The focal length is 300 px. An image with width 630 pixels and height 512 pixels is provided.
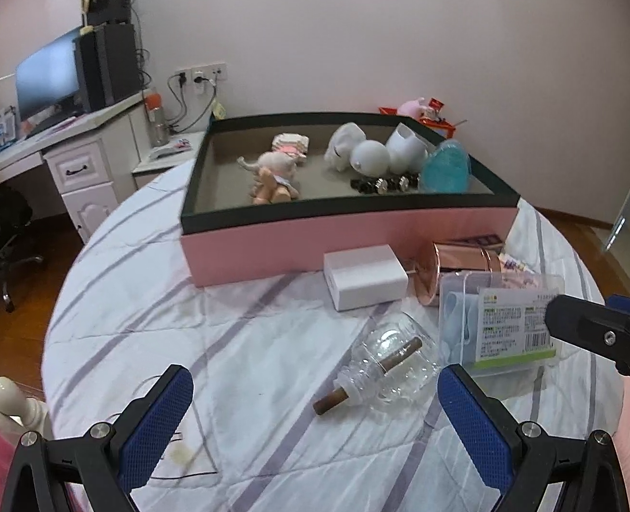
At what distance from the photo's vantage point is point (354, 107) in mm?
1321

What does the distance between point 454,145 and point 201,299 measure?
0.900 feet

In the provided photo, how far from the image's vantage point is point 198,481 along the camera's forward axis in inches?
4.03

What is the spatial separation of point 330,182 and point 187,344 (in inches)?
8.85

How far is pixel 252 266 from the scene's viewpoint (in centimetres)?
20.2

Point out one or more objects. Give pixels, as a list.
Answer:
- whole glass bottle (387, 369)

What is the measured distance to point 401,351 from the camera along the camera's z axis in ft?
0.51

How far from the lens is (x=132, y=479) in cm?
5.0

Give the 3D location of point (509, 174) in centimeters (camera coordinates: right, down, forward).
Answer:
(125.8, -56.2, 158.0)

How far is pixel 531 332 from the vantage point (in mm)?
137

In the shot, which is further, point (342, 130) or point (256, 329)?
point (342, 130)

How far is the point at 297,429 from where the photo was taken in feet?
0.42

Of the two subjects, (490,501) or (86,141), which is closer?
(490,501)

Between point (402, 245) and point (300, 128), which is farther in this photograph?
point (300, 128)

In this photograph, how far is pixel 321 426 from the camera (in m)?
0.13

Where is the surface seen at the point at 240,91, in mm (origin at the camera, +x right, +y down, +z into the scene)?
(-343, -786, 1214)

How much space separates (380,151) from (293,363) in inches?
9.61

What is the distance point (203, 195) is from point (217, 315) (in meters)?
0.12
